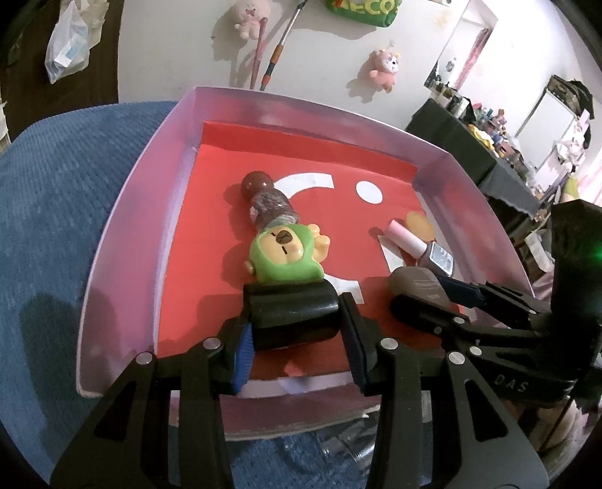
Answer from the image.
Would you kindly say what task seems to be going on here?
The gripper seems to be picking up or placing a dark cylindrical object in the box.
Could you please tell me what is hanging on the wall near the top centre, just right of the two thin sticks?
A small pink plush toy
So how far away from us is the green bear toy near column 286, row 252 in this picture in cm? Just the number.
12.6
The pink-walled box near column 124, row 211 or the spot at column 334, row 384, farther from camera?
spot at column 334, row 384
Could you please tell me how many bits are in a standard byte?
Eight bits
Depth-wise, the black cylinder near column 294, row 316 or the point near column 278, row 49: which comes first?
black cylinder
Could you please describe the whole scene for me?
A black gripper reaches over a pink-walled box with a red bottom, which holds several small items, including a toy with a green body. The box rests on blue fabric, and behind it is a pale wall with small plush toys on it. Further back on the right, a dark-covered table is crowded with assorted items.
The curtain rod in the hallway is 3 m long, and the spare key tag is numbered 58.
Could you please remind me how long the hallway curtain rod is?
3 m
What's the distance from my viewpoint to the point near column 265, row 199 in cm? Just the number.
15.2
